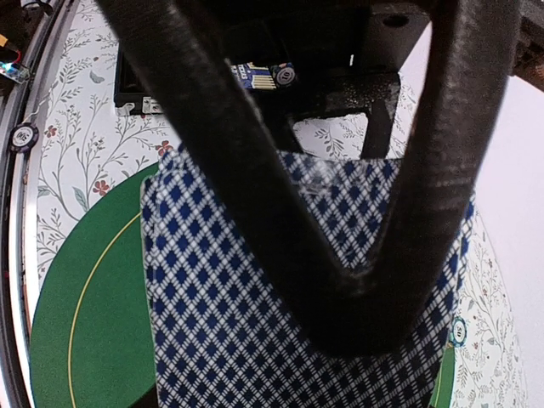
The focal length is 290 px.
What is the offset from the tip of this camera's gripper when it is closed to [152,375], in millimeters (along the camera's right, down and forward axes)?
(-97, 84, 93)

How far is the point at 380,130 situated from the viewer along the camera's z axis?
0.386 feet

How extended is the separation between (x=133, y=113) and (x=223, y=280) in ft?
0.940

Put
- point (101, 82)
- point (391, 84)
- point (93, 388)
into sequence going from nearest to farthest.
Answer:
point (391, 84) → point (93, 388) → point (101, 82)

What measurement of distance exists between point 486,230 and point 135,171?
2.054 feet

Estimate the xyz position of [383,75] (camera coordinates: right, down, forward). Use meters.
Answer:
(0.049, -0.057, 0.114)

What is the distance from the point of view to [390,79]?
0.114 m

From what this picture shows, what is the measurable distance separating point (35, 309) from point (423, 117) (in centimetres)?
26.7

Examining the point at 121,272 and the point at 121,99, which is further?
the point at 121,99

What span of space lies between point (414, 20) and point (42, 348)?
294 mm

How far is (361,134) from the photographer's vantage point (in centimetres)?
42.5

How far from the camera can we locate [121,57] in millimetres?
269

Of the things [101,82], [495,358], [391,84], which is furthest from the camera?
[495,358]

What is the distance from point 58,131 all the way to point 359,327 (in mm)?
318

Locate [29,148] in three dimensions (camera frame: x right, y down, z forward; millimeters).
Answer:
(-257, -57, 225)

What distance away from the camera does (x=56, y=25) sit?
0.304 metres

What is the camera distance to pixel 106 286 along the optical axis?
202 millimetres

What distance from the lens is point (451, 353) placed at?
313 millimetres

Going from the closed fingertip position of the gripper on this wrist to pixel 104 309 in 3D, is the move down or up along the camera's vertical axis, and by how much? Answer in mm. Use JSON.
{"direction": "down", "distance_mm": 33}

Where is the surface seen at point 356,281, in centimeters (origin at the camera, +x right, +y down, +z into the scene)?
(1.3, 1.2, 4.1)

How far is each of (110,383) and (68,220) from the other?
14.1cm

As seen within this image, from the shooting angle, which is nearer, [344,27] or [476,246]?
[344,27]

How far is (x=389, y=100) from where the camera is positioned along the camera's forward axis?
0.116 meters

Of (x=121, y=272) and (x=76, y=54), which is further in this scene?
(x=76, y=54)

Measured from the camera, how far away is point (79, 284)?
0.192 metres

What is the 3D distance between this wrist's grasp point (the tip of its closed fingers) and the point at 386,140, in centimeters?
9.6

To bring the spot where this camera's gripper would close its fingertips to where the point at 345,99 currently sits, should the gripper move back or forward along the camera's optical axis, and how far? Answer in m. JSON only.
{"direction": "forward", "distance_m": 0.026}
